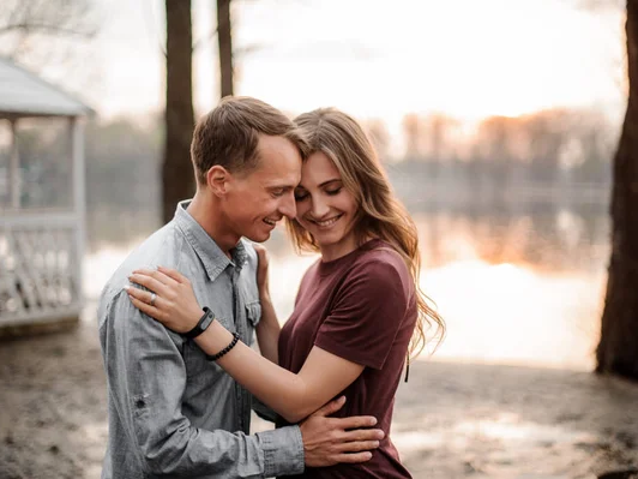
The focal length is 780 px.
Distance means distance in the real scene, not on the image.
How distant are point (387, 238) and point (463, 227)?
39576mm

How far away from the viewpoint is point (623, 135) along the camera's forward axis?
823 cm

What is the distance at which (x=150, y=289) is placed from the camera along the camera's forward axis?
8.04 feet

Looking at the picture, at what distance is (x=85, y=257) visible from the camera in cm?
2453

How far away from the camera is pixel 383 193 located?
2.99 meters

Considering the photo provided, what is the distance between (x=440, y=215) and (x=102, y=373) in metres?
46.3

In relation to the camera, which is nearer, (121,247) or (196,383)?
(196,383)

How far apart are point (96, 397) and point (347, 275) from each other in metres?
6.16

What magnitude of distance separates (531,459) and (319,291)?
3967mm

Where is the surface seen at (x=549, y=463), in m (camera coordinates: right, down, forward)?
(1.79, 1.74, 6.06)

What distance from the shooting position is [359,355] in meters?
2.60

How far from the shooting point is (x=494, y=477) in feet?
19.0

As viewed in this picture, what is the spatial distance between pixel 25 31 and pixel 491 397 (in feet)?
60.6

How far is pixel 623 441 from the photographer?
662cm

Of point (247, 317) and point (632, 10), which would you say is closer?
point (247, 317)

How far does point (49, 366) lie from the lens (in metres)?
9.66

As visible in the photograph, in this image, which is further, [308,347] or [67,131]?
[67,131]

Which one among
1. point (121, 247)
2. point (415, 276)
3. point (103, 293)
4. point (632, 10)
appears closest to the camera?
point (103, 293)

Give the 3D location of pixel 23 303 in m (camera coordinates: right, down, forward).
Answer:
(-4.77, 1.03, 12.47)

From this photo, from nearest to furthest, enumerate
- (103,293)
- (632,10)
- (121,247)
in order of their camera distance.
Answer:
1. (103,293)
2. (632,10)
3. (121,247)

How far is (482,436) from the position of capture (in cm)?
682

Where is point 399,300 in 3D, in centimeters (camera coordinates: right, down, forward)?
(28, 21, 265)

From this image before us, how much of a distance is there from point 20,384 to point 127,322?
709 cm
